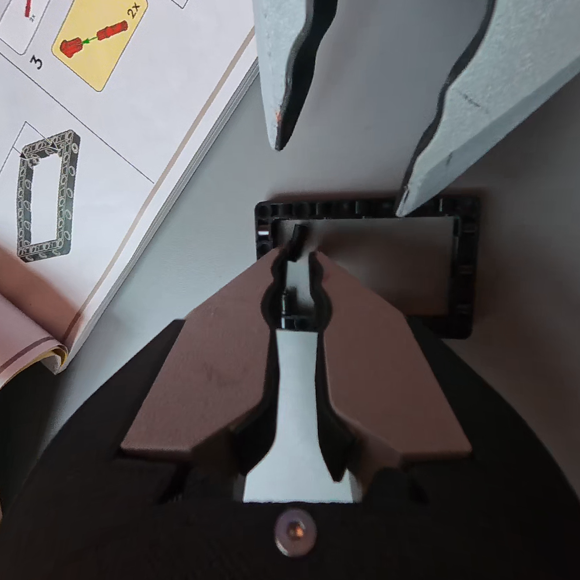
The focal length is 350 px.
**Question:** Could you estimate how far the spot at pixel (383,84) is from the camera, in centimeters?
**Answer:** It's roughly 13 centimeters from the lens.

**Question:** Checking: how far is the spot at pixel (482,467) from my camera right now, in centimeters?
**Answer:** 6 centimeters or so.

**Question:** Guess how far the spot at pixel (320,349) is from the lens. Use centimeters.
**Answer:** Somewhere near 9 centimeters.

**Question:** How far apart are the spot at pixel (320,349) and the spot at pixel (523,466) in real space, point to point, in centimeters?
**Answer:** About 5 centimeters apart.

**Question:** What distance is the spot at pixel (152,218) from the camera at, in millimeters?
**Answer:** I'd say 163 millimeters.

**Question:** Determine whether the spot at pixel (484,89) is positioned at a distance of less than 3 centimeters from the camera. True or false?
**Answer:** False.

